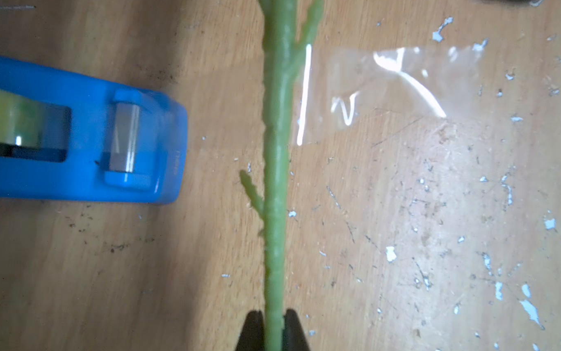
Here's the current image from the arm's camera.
1. Pick the nearer of the surface at column 347, row 62 and the surface at column 282, row 318.
the surface at column 282, row 318
2. 0.19 meters: is the surface at column 150, row 108 farther than that from the camera? Write 1 for yes and 0 for no.
0
3. Along the viewing direction, how far away is the surface at column 101, row 212? Answer in m.
0.143 meters
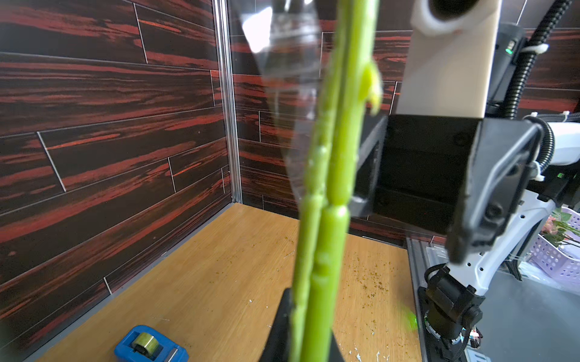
4. Pick the nearer of the surface at column 449, row 114 and the surface at column 181, row 187.
the surface at column 449, row 114
5. 0.35 meters: is the surface at column 274, row 314 farther than that from the camera? Write 1 for yes and 0 for no.
1
6. Along the viewing direction, how far away is the surface at column 404, row 246? Answer in m.
0.709 meters
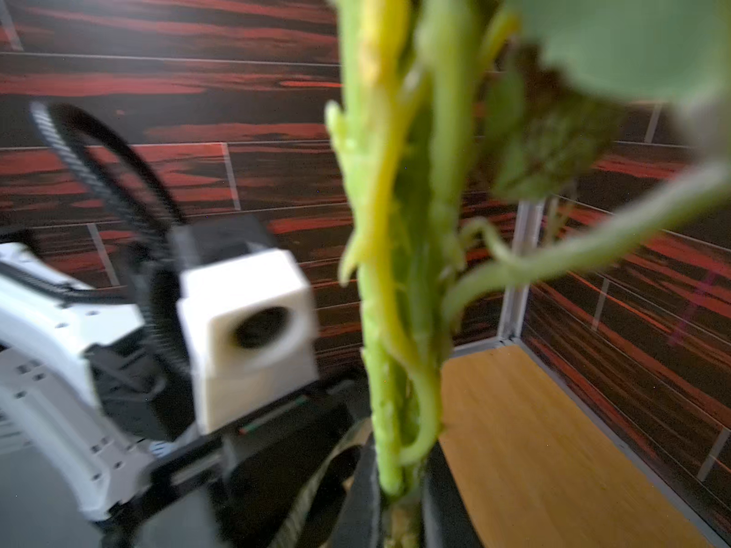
7. Pick the nearer of the surface at column 191, row 260 and the surface at column 105, row 73.
the surface at column 191, row 260
8. 0.29 meters: is the surface at column 520, row 413 farther than that from the camera? Write 1 for yes and 0 for no.
1
9. Along the viewing direction, how far away is the surface at column 279, row 90? Answer in m.
0.534 meters
